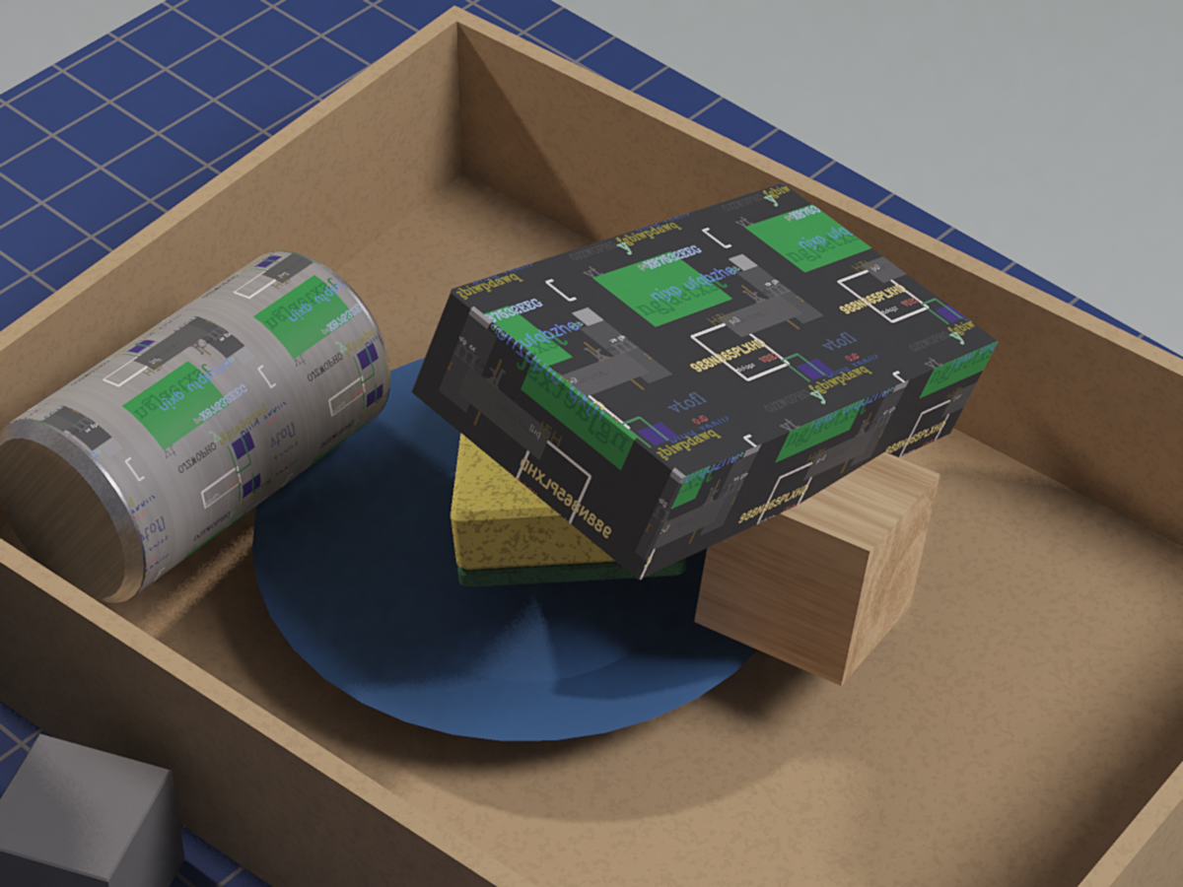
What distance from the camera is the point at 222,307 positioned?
94.5 centimetres

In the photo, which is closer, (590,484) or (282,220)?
(590,484)

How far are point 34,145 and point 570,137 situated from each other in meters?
0.221

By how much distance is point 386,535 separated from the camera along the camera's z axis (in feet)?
3.251

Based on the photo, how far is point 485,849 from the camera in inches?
35.51

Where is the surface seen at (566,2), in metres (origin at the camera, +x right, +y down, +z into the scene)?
(-0.022, -0.391, 2.614)

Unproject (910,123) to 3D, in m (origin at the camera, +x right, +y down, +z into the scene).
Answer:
(0.269, -0.270, 2.493)

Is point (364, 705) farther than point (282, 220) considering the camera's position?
No

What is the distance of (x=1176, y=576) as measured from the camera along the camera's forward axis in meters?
0.984

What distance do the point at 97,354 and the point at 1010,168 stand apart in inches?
61.19

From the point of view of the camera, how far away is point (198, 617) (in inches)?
38.17

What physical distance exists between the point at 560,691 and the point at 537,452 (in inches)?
4.69

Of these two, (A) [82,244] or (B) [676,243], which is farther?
(A) [82,244]

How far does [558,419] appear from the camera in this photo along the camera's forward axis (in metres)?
0.838

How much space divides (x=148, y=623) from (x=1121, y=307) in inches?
58.28

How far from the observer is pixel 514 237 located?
1107mm

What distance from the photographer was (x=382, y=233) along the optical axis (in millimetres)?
1107
